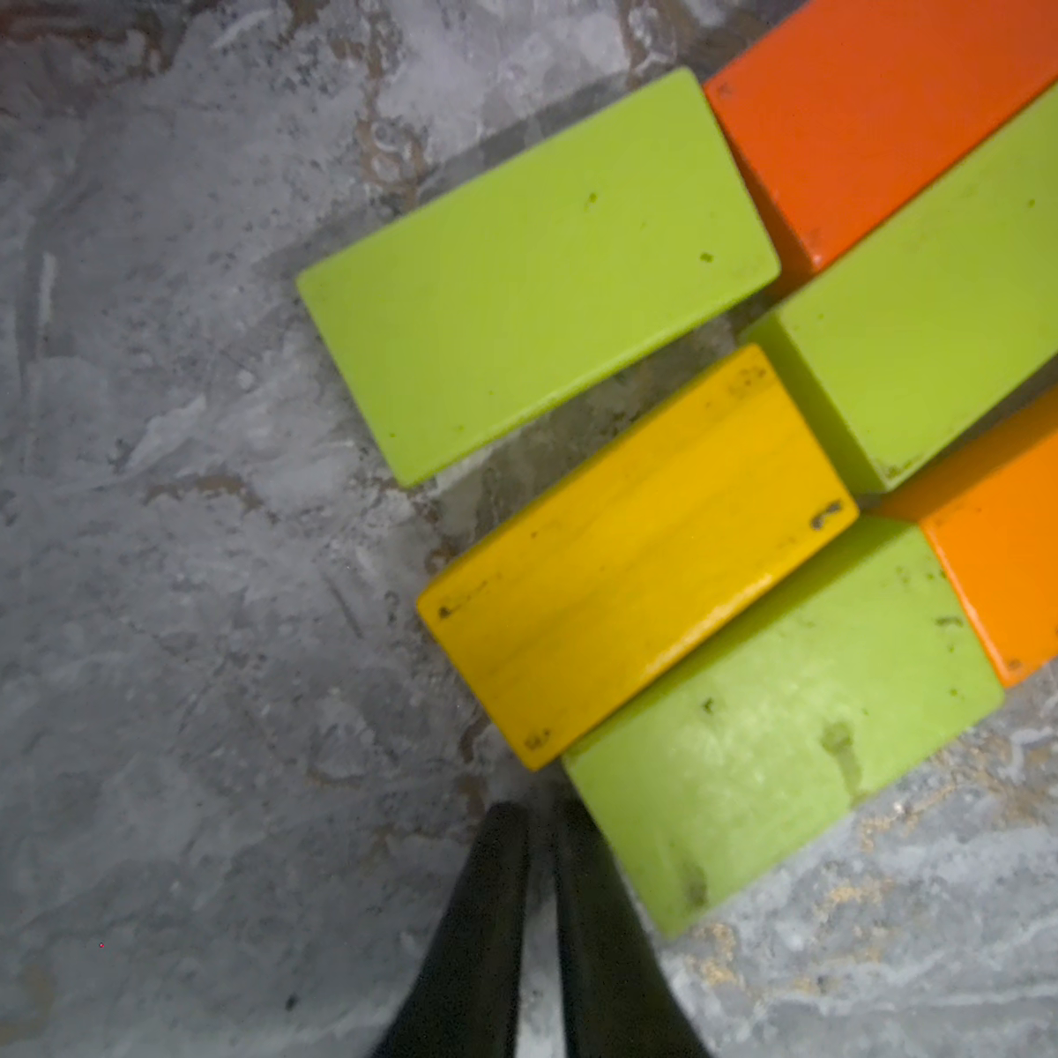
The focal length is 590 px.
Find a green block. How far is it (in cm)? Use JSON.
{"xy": [782, 723], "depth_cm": 8.2}
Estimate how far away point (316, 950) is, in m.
0.09
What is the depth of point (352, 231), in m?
0.09
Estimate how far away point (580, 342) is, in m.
0.08
